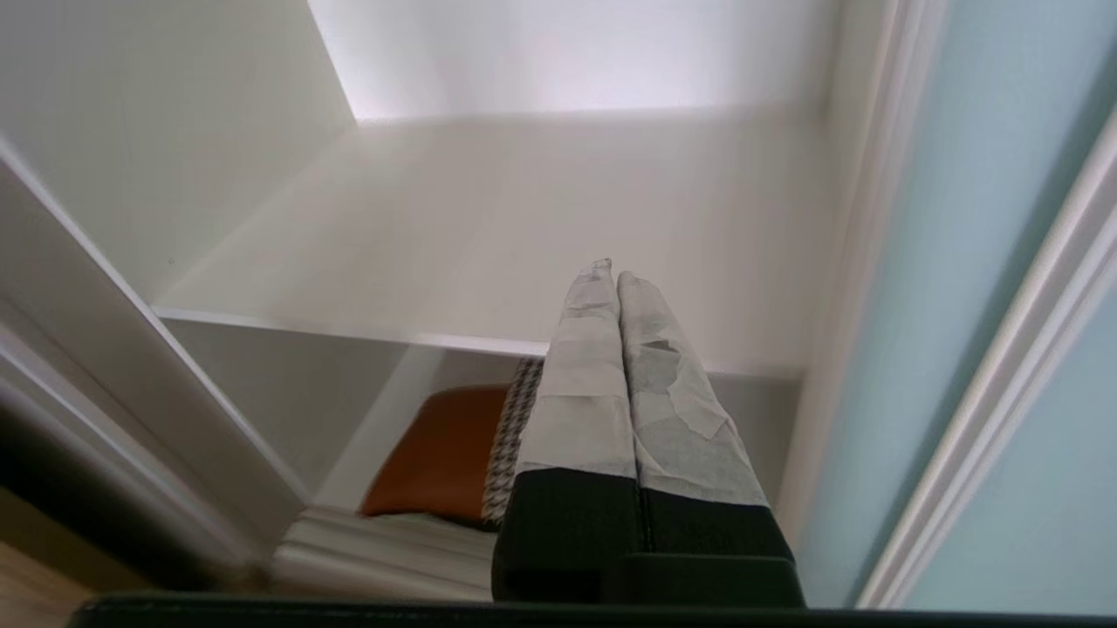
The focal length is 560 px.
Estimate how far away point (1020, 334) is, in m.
0.286
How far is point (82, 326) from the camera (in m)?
0.612
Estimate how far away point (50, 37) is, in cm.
53.9
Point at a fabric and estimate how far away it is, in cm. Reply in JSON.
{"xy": [428, 481], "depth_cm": 84.3}
